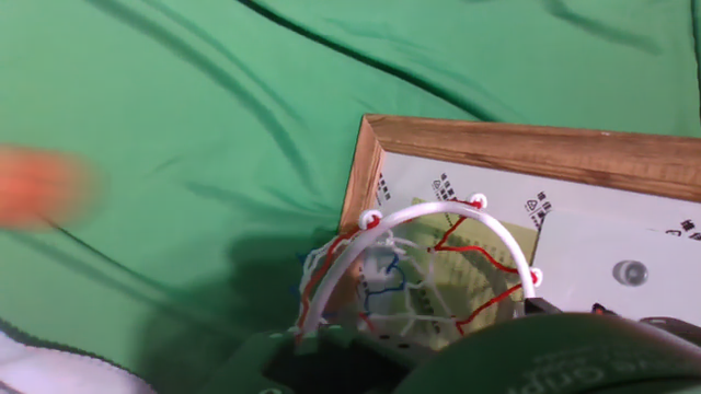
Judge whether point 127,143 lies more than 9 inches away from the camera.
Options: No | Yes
Yes
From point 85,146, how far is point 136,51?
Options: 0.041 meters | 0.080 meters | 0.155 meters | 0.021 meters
0.080 meters
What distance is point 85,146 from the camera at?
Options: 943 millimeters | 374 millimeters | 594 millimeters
374 millimeters
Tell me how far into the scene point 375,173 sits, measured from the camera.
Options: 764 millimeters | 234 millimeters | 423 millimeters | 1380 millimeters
423 millimeters
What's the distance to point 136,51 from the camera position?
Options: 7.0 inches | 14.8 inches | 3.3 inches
14.8 inches
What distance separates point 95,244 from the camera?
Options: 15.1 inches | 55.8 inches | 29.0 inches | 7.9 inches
15.1 inches
